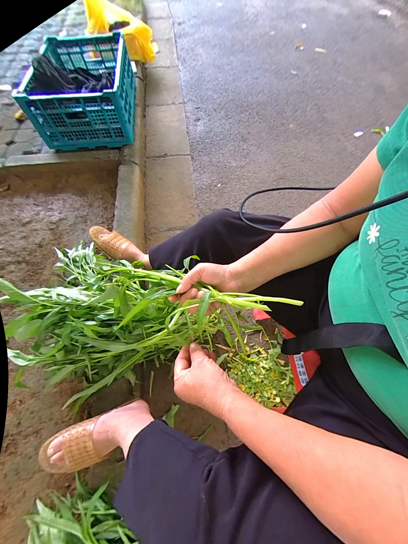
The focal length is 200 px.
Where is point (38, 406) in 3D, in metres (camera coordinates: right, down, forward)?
(-0.513, 0.416, 0.621)

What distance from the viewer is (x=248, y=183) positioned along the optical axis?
3.460 feet

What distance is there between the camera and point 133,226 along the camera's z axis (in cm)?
79.6

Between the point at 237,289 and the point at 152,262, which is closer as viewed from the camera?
the point at 237,289

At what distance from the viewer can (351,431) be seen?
254mm

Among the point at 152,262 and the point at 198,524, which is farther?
the point at 152,262

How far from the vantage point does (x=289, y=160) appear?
3.694 ft

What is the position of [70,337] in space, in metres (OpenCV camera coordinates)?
(-0.340, 0.167, 0.512)

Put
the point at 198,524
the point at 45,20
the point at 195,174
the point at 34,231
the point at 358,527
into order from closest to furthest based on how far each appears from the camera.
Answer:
the point at 358,527
the point at 198,524
the point at 34,231
the point at 195,174
the point at 45,20

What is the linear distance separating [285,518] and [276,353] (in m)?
0.525

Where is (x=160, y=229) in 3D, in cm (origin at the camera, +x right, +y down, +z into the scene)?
(-19.9, -19.3, 91.6)

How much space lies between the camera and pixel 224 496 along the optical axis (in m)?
0.217

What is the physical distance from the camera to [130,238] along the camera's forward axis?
78.9 cm

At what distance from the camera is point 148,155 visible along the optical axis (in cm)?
115.2

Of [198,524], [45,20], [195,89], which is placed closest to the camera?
[198,524]

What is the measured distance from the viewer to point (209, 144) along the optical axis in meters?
1.200

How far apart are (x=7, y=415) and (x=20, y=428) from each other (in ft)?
0.200

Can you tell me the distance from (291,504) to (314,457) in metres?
0.058

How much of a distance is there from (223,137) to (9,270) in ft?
4.236

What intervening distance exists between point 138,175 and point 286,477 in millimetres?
1045

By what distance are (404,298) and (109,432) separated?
1.900 ft

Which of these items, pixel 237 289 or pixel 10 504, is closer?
pixel 237 289

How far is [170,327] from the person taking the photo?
0.578 meters
